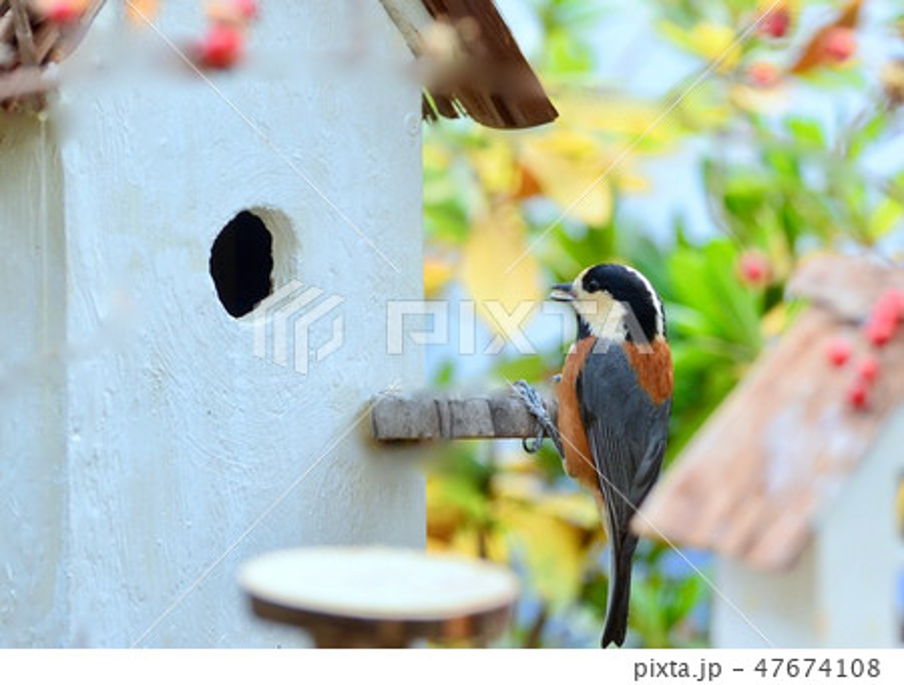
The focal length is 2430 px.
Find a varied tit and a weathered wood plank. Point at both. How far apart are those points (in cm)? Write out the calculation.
Varied tit: pixel (617, 408), depth ≈ 96.4 cm
Weathered wood plank: pixel (453, 418), depth ≈ 87.8 cm
Gap across the image ≈ 6.5 cm
Depth gap = 96.4 - 87.8 = 8.6 cm
Total distance = √(gap across the image² + depth gap²) = √(6.5² + 8.6²) = 10.8 cm
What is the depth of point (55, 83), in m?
0.79
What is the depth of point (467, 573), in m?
0.64
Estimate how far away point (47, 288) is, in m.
0.81
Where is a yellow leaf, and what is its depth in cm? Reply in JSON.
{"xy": [501, 266], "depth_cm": 96.1}
